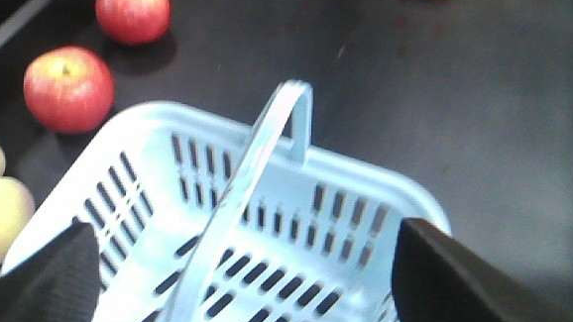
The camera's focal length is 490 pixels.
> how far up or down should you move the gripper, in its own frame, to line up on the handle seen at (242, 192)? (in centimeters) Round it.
down 5
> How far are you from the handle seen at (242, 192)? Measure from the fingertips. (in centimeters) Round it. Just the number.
13
